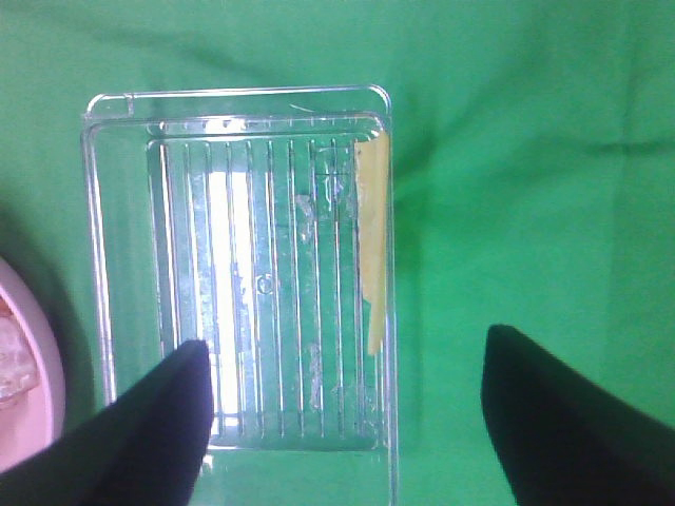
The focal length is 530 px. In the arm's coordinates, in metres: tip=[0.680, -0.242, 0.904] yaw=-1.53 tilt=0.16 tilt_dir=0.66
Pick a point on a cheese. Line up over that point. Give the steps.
Cheese: pixel (371, 242)
Spot straight below the gripper: (358, 222)
Gap right in the image ≈ 0.008 m
Gap up in the image ≈ -0.008 m
Image right, in the arm's axes = (cos(yaw), sin(yaw)) = (cos(-1.53), sin(-1.53)) = (0.041, -0.999)
Image up, in the arm's axes = (-sin(yaw), cos(yaw)) = (0.999, 0.041)
Move = gap right · image right + gap up · image up = 0.008 · (0.041, -0.999) + (-0.008) · (0.999, 0.041) = (-0.008, -0.008) m
Goal = tip + move = (0.680, -0.242) + (-0.008, -0.008) = (0.672, -0.250) m
Distance to move = √((-0.008)² + (-0.008)²) = 0.011 m
Lined up before the move (within 0.02 m)? 0.011 < 0.02, so yes
